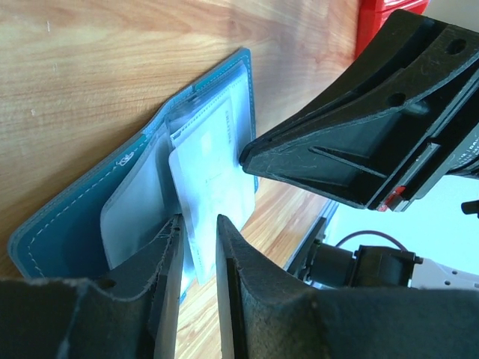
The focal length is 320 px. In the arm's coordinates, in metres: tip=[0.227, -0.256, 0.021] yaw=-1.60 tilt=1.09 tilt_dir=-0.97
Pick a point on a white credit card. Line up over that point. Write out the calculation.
White credit card: at (212, 183)
Spot straight below the gripper: (168, 211)
Offset right in the picture ≈ 0.019 m
Offset up in the picture ≈ 0.013 m
Picture right, in the arm's axes = (cos(yaw), sin(yaw)) = (cos(-1.60), sin(-1.60)) = (-0.029, -1.000)
Picture up, in the arm's axes = (-sin(yaw), cos(yaw)) = (1.000, -0.029)
Move = offset right · picture right + offset up · picture up = 0.019 · (-0.029, -1.000) + 0.013 · (1.000, -0.029) = (0.012, -0.019) m
Goal = tip + move = (0.227, -0.256) + (0.012, -0.019) = (0.239, -0.275) m
Distance to move = √(0.012² + (-0.019)²) = 0.022 m
Lined up before moving (within 0.02 m)? 0.022 ≥ 0.02, so no
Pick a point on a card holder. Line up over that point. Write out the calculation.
Card holder: at (56, 243)
Spot straight below the gripper: (168, 211)
Offset right in the picture ≈ -0.062 m
Offset up in the picture ≈ 0.014 m, ignoring height (the point only appears below the landing spot because of the viewpoint)
Picture right, in the arm's axes = (cos(yaw), sin(yaw)) = (cos(-1.60), sin(-1.60)) = (-0.029, -1.000)
Picture up, in the arm's axes = (-sin(yaw), cos(yaw)) = (1.000, -0.029)
Move = offset right · picture right + offset up · picture up = -0.062 · (-0.029, -1.000) + 0.014 · (1.000, -0.029) = (0.016, 0.062) m
Goal = tip + move = (0.227, -0.256) + (0.016, 0.062) = (0.243, -0.194) m
Distance to move = √(0.016² + 0.062²) = 0.064 m
Lined up before moving (within 0.02 m)? 0.064 ≥ 0.02, so no
